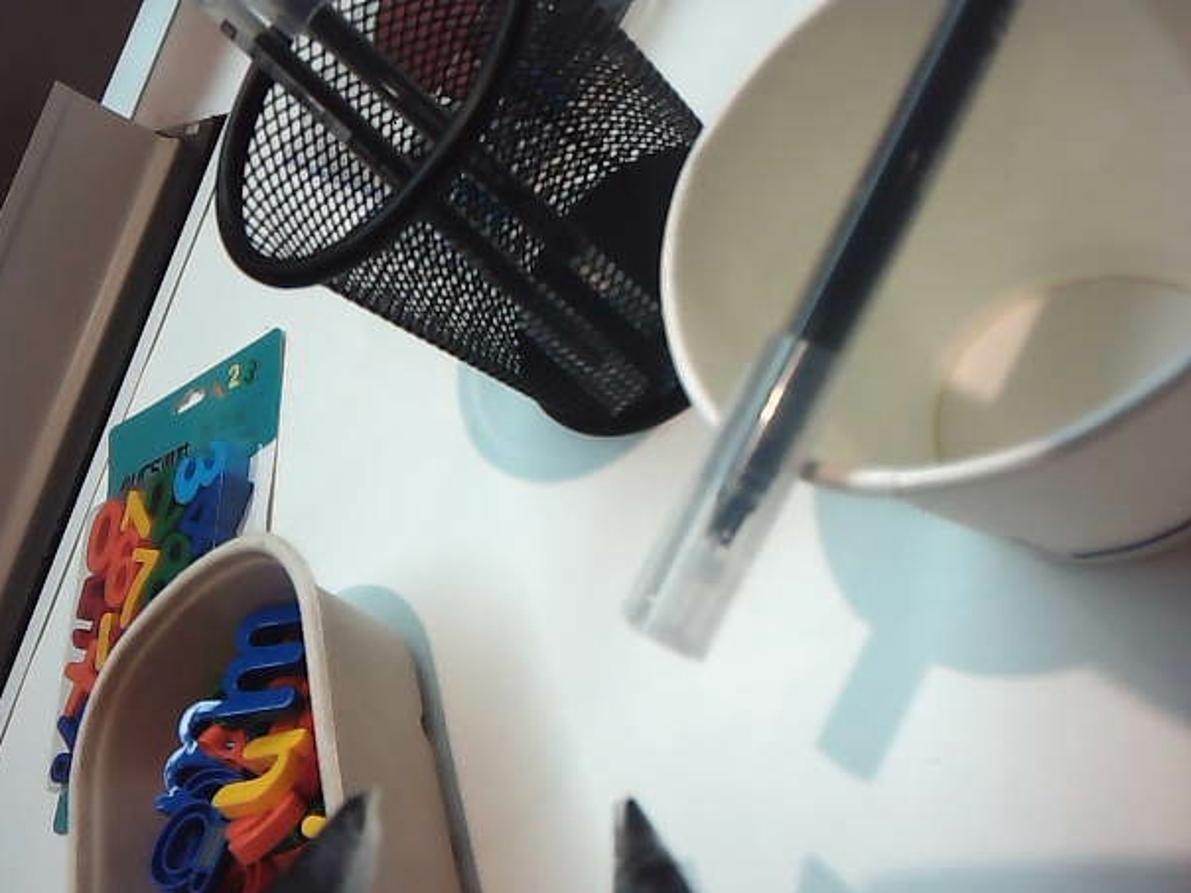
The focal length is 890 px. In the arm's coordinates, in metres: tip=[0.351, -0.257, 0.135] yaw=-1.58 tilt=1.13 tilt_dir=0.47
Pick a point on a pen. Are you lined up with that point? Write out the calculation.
Pen: at (691, 576)
Where the gripper would land if it went straight down: (908, 863)
Offset right in the picture ≈ 0.023 m, after correcting for the viewing angle (in raw pixels, the point is left of the landing spot)
Offset up in the picture ≈ 0.026 m
Picture right, in the arm's axes = (cos(yaw), sin(yaw)) = (cos(-1.58), sin(-1.58)) = (-0.009, -1.000)
Picture up, in the arm's axes = (-sin(yaw), cos(yaw)) = (1.000, -0.009)
Move = offset right · picture right + offset up · picture up = 0.023 · (-0.009, -1.000) + 0.026 · (1.000, -0.009) = (0.026, -0.023) m
Target = tip + move = (0.351, -0.257) + (0.026, -0.023) = (0.377, -0.280) m
Distance to move = √(0.026² + (-0.023)²) = 0.035 m
Lined up (within 0.02 m)? 0.035 ≥ 0.02, so no
